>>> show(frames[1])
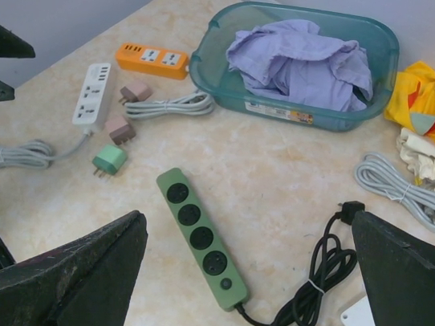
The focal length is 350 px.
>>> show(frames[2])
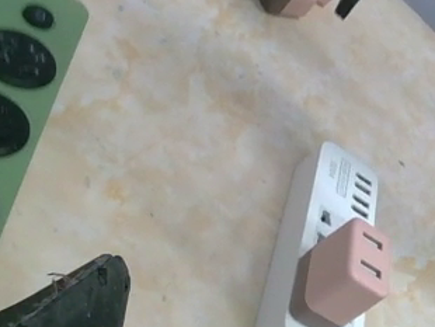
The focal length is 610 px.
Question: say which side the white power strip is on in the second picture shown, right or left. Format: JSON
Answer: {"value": "right"}

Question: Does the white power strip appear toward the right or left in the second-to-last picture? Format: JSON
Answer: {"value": "left"}

